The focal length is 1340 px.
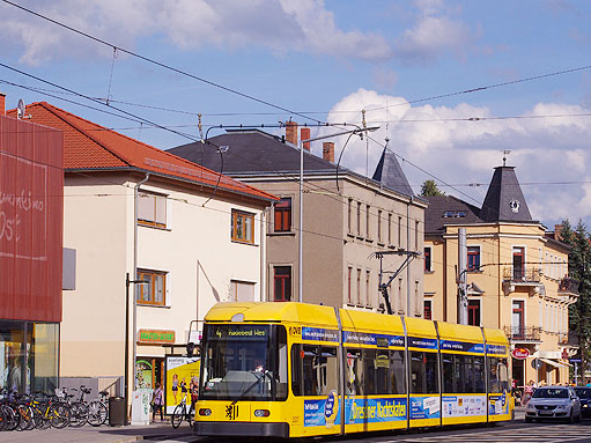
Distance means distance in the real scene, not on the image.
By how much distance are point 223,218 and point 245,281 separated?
9.86 feet

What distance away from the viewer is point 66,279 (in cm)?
4355

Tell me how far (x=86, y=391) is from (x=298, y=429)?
1483 centimetres

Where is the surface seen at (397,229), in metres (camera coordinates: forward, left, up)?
(74.58, -5.64, -0.45)

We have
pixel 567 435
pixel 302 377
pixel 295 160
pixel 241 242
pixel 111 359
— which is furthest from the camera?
pixel 295 160

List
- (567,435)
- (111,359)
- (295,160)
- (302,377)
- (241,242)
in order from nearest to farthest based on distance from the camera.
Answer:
(302,377) → (567,435) → (111,359) → (241,242) → (295,160)

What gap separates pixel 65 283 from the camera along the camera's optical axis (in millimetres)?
43425

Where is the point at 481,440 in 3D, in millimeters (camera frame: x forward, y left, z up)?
(34025, -4715, -5537)

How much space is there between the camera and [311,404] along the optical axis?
30.6m

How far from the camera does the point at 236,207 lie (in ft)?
176

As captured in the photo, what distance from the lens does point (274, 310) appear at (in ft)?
100.0

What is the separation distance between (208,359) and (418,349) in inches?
374

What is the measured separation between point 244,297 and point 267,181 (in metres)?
13.3

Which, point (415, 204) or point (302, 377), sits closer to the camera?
point (302, 377)

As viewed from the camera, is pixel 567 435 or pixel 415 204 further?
pixel 415 204

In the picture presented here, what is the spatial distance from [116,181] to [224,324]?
16.9 m

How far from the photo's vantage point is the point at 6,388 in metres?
39.9

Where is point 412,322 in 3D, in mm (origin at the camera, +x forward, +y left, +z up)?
(38474, -3344, -2882)

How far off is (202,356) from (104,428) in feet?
36.1

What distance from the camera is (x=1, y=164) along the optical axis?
39.8 metres

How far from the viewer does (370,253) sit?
228 ft

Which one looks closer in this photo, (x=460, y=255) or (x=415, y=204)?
(x=460, y=255)

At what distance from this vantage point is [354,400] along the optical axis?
108ft
